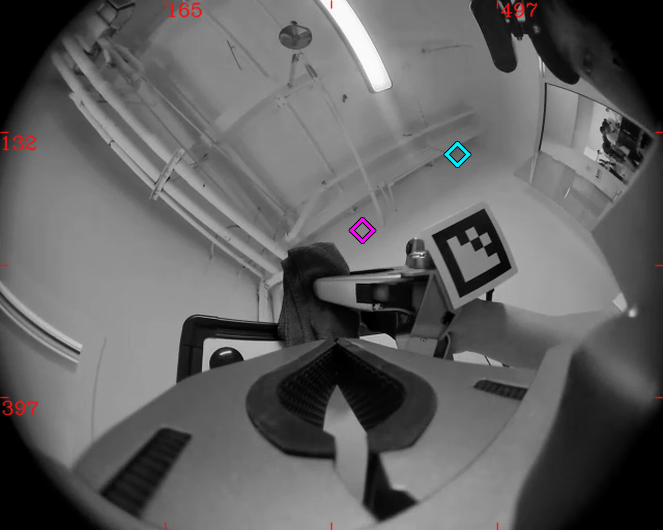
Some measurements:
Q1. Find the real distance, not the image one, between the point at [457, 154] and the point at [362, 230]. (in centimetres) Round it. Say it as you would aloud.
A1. Two hundred two centimetres

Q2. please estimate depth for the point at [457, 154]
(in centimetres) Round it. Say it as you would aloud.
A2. One hundred seventy-three centimetres

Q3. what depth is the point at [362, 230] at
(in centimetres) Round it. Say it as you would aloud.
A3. One hundred ninety-one centimetres

